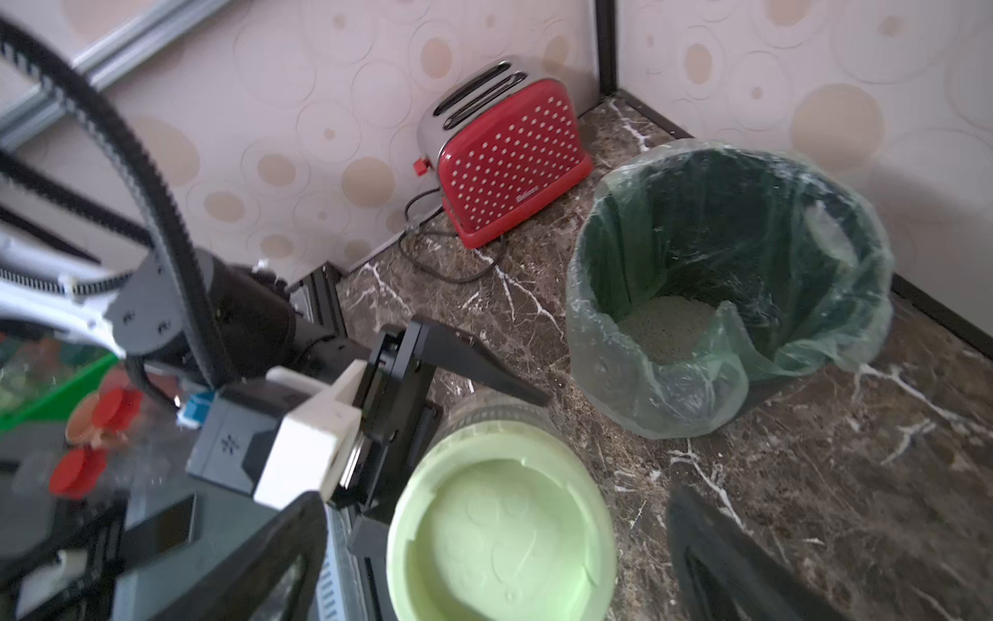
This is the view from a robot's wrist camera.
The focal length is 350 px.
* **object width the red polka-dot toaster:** 23.7 cm
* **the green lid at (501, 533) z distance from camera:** 11.9 cm
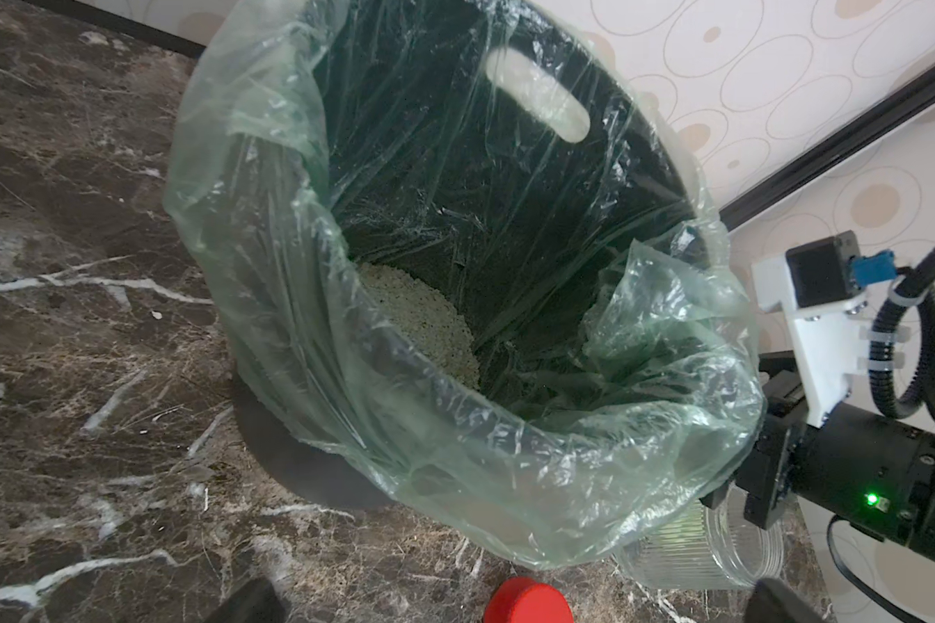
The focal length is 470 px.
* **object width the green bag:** 22.1 cm
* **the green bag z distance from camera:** 25.6 cm
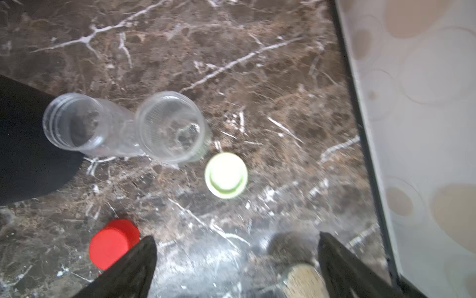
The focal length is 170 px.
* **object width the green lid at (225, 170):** 7.9 cm
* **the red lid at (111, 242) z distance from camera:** 27.5 cm
